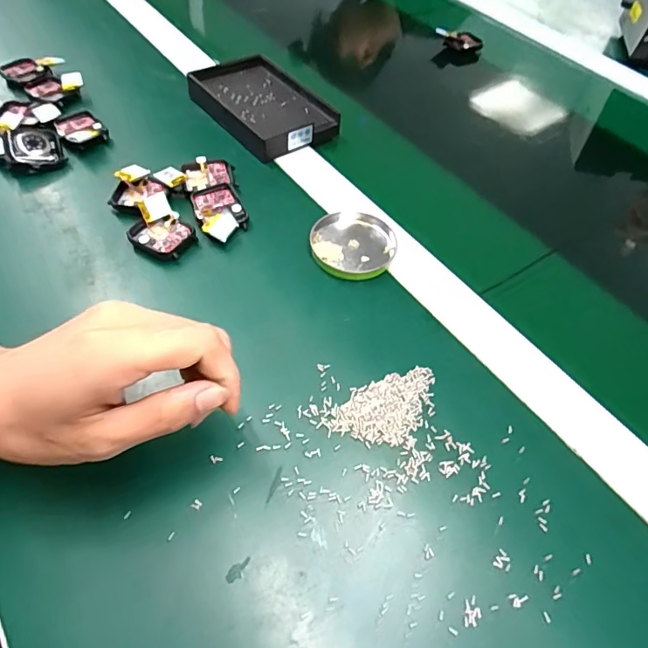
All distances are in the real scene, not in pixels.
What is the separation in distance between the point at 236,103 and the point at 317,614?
0.426 metres

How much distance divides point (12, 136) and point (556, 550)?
19.20 inches

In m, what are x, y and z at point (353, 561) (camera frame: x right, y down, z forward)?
(0.015, 0.122, 0.249)

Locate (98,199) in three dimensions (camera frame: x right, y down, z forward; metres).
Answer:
(-0.182, -0.100, 0.392)

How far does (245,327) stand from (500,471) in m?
0.185

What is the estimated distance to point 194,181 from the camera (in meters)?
0.399

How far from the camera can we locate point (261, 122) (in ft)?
1.470

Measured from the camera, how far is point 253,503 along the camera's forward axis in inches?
10.40

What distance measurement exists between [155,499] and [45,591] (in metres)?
0.060

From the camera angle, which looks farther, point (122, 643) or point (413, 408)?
point (413, 408)

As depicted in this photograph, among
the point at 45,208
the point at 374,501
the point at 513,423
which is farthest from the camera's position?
the point at 45,208

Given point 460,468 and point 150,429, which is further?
point 460,468

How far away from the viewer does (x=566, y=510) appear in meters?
0.271

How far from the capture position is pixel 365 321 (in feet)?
1.114

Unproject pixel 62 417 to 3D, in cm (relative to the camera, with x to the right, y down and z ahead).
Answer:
(-10.9, 3.9, 20.2)

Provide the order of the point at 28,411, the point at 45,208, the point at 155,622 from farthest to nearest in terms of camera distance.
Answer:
1. the point at 45,208
2. the point at 155,622
3. the point at 28,411

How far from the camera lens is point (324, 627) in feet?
0.763

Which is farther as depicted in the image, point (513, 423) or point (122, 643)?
point (513, 423)

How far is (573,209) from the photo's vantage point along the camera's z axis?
1.305 meters

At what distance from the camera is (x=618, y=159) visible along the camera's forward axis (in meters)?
0.703

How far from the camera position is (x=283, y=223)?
38.8 cm

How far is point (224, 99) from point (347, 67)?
1.015 metres

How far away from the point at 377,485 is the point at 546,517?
0.307ft
